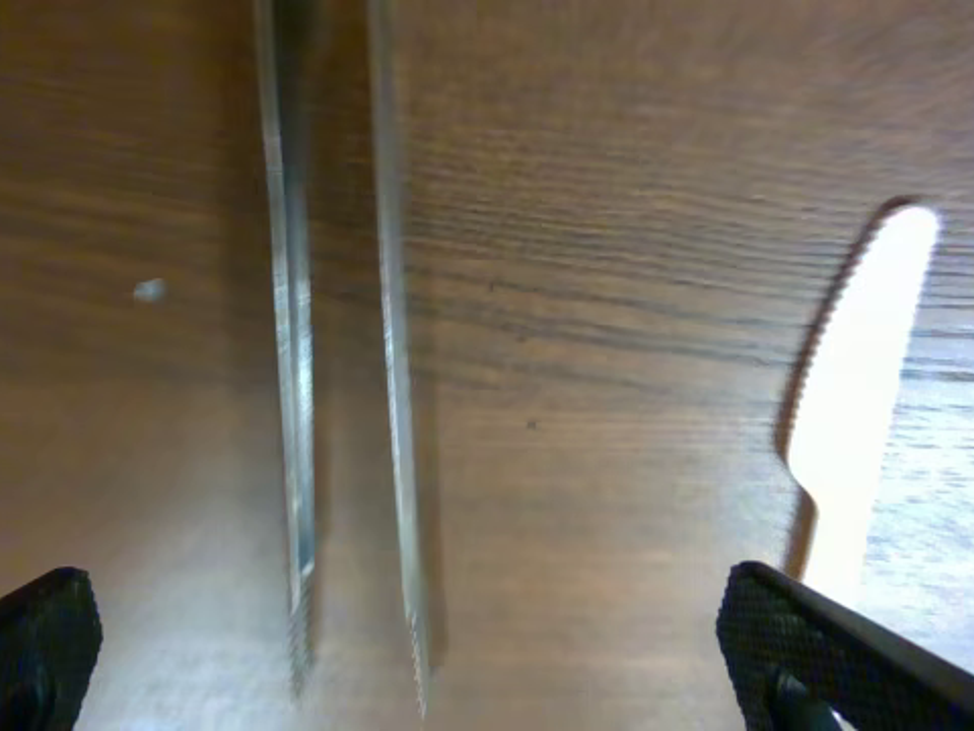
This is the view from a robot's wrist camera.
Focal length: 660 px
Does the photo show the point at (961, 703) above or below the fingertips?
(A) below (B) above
A
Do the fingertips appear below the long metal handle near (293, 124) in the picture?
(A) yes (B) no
A
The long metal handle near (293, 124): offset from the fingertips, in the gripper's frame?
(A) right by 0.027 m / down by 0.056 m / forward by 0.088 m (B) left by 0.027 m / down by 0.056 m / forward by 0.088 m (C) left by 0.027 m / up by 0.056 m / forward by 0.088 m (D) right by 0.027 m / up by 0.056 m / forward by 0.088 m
C
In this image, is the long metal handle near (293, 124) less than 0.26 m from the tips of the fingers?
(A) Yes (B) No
A
